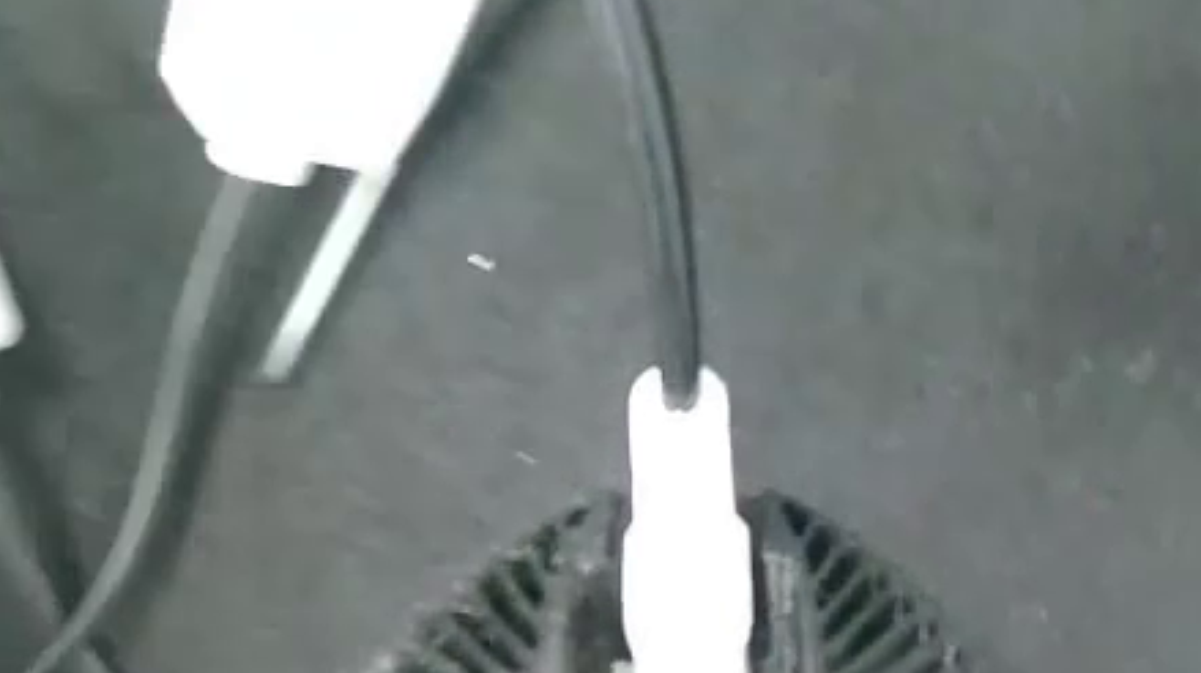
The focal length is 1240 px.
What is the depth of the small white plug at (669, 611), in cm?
11.9
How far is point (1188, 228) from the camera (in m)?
0.196
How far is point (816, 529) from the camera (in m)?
0.123
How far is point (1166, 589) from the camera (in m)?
0.211
